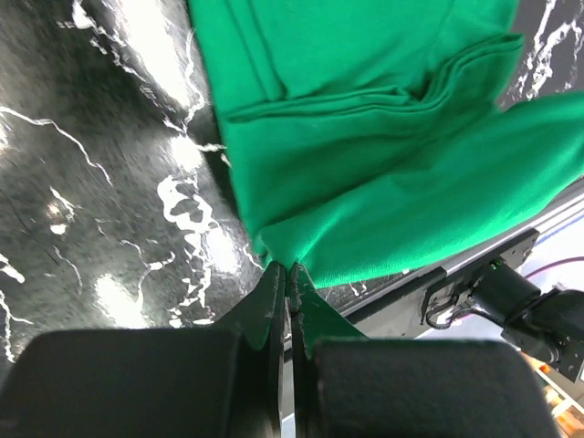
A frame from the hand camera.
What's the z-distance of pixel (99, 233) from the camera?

Pixel (99, 233) sits 7.3 inches from the camera.

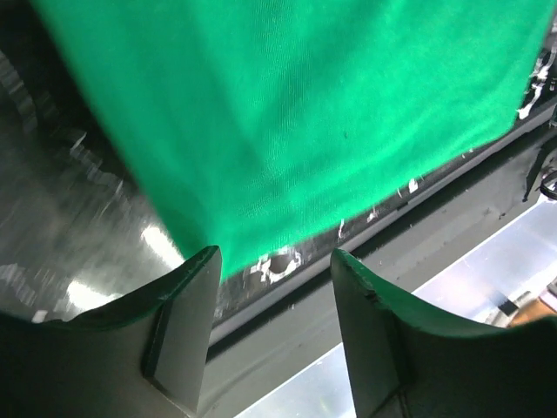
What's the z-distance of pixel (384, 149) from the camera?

Pixel (384, 149) sits 6.6 inches from the camera.

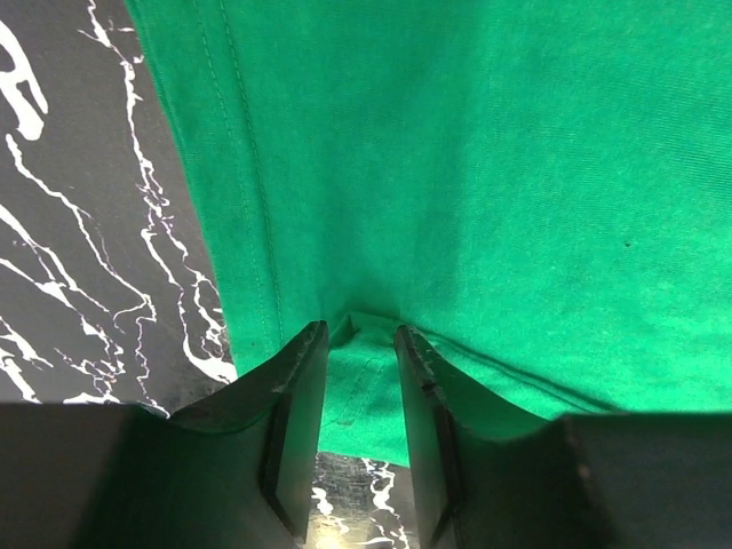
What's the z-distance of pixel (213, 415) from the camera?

Pixel (213, 415) sits 2.9 inches from the camera.

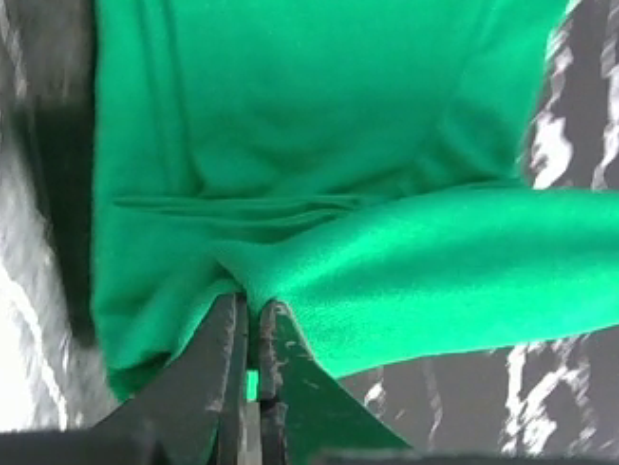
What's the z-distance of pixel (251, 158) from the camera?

Pixel (251, 158) sits 10.3 inches from the camera.

